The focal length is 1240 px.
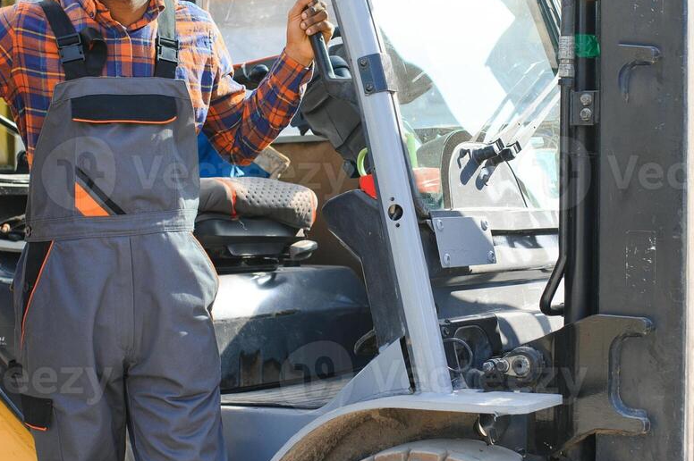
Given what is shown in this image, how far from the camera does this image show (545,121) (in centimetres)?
343

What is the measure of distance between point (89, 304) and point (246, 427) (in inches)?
25.0

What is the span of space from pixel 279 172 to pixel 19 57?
137cm

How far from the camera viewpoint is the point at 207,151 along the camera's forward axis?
13.4 feet

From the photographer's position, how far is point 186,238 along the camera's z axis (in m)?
3.02

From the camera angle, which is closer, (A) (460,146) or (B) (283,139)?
(A) (460,146)

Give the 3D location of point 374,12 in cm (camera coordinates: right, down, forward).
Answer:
(7, -53, 301)

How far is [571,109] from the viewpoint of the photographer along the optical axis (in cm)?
281

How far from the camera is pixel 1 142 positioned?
25.5ft

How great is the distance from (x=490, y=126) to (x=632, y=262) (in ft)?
2.30

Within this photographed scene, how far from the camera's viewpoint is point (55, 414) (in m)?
3.02

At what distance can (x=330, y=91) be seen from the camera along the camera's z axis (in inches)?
124

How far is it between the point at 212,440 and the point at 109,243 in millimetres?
544

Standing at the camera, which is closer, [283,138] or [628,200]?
[628,200]

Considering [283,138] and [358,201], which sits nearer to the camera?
[358,201]

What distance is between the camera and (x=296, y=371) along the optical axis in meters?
3.69

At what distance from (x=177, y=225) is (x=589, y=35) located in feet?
3.52

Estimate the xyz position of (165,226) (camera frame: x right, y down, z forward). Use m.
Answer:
(-0.43, -0.01, 2.99)

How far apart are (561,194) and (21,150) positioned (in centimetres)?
309

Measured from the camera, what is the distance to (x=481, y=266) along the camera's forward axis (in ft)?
9.78

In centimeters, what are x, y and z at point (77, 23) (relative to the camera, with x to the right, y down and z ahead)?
(-67, -51, 309)
